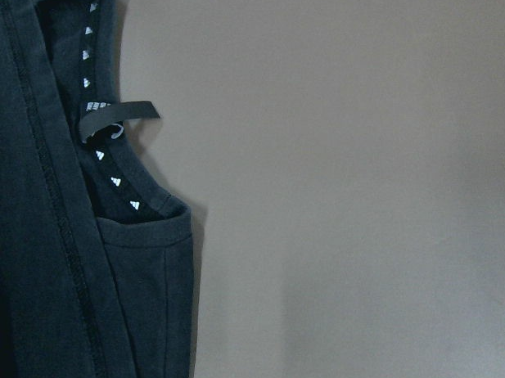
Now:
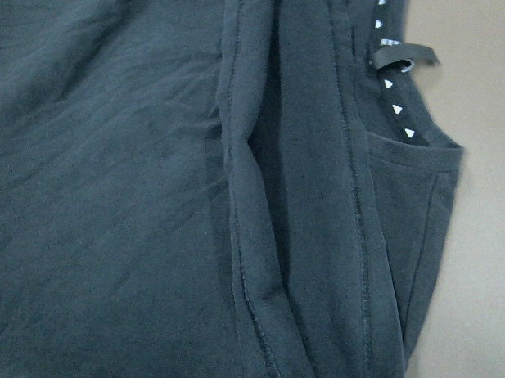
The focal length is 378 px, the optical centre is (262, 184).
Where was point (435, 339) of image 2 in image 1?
out of view
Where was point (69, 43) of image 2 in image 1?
out of view
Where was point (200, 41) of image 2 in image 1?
out of view
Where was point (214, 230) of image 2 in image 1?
out of view
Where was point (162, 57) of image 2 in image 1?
out of view
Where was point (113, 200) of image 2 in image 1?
out of view
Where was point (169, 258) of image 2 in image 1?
out of view
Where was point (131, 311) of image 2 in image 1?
out of view
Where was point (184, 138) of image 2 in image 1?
out of view
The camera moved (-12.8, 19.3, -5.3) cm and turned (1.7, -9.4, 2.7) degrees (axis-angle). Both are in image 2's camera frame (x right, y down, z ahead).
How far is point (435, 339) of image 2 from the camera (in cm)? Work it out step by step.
Match in image 1: out of view, so can't triangulate
Depth ≈ 22.4 cm
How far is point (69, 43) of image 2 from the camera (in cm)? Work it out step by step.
Match in image 1: out of view, so can't triangulate
Depth ≈ 30.0 cm
